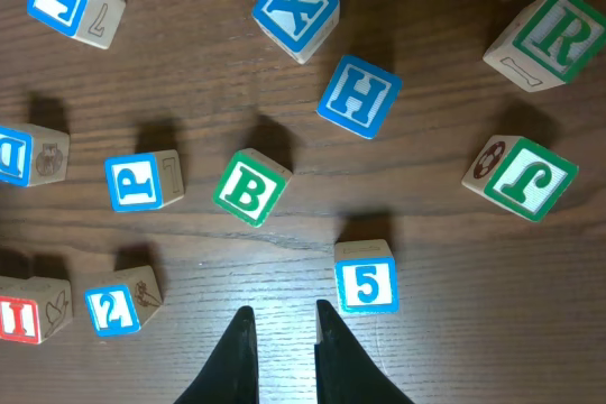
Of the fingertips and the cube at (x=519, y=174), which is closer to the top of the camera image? the cube at (x=519, y=174)
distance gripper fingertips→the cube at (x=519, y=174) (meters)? approx. 0.139 m
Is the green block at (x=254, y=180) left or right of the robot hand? left
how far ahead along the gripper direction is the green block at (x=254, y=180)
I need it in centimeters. approx. 10.0 cm
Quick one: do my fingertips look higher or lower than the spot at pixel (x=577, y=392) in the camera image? higher
